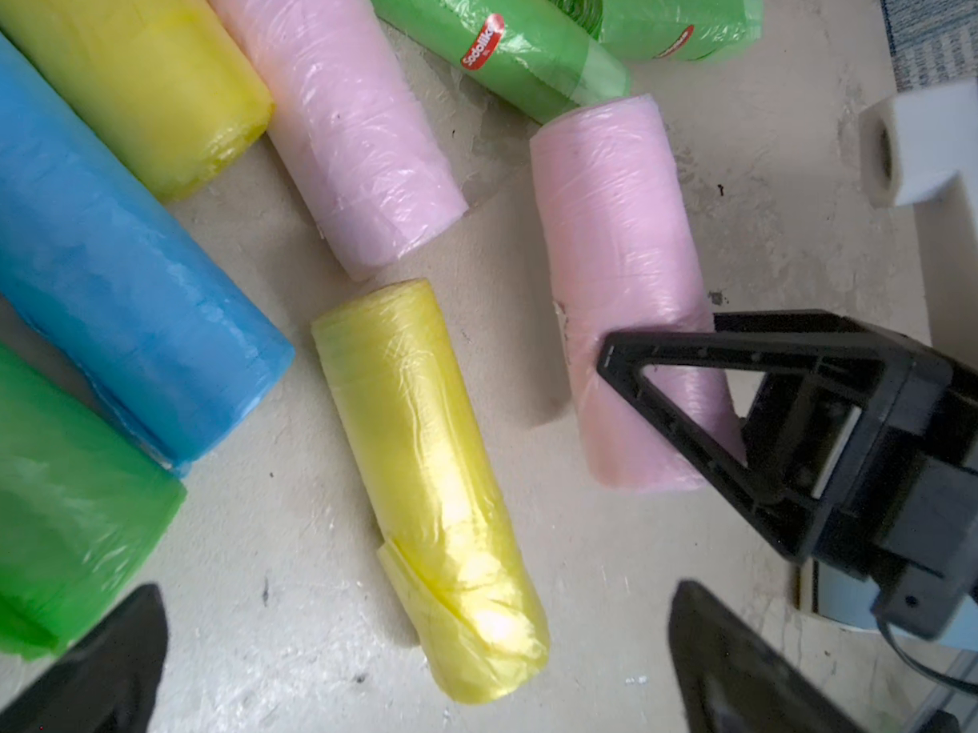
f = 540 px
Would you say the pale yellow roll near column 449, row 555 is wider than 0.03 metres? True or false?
True.
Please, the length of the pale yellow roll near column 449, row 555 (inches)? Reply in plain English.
The estimate for the length of the pale yellow roll near column 449, row 555 is 5.0 inches.
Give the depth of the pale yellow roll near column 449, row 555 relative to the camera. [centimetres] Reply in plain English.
The distance between the lens and the pale yellow roll near column 449, row 555 is 17.1 centimetres.
